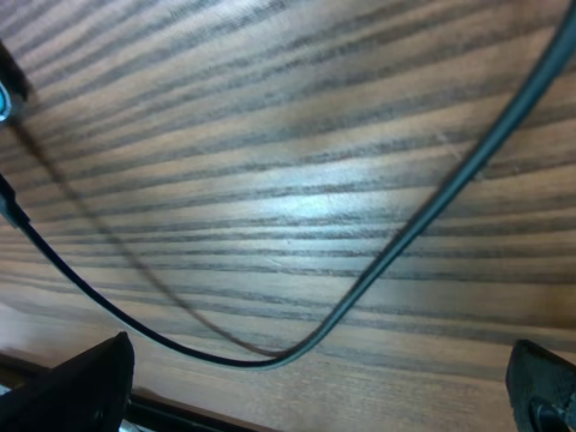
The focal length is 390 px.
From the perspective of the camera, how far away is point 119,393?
0.093 meters

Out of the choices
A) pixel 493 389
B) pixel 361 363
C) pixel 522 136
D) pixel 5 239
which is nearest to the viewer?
pixel 522 136

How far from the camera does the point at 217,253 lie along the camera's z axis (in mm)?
143

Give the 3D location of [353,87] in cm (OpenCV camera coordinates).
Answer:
(1.4, -2.8, 8.3)

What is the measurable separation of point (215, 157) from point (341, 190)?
1.55 inches

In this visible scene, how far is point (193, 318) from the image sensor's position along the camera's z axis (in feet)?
0.601

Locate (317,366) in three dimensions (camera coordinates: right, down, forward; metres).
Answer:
(0.012, 0.061, 0.158)

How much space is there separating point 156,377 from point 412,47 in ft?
0.836

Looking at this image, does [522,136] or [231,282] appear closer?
[522,136]

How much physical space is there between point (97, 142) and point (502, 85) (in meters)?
0.125

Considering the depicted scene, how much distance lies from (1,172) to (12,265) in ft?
0.317

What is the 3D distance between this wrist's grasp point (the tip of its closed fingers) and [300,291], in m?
0.040

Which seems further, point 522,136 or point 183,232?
point 183,232

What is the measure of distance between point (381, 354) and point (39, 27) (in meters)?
0.148

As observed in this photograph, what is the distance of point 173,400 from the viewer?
0.894ft

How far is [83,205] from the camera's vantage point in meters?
0.169

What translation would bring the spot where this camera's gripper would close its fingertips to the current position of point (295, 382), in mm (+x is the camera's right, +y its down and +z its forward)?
(-4, 40, 79)

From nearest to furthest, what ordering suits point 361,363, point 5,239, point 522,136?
point 522,136
point 361,363
point 5,239

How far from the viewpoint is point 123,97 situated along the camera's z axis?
0.119 m

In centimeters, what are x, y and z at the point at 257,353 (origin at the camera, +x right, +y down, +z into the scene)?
(-1.3, 6.1, 17.5)

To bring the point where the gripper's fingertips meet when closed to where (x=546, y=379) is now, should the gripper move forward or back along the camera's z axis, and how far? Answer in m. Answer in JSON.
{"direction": "back", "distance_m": 0.020}

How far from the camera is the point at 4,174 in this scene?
0.186 metres

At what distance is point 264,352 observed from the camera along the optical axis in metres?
0.171

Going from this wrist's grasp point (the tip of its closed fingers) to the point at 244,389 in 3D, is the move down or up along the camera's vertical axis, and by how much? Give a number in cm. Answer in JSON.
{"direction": "down", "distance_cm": 5.5}

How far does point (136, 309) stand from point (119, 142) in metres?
0.106

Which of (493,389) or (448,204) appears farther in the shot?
(493,389)

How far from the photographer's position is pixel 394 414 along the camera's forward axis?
0.152 meters
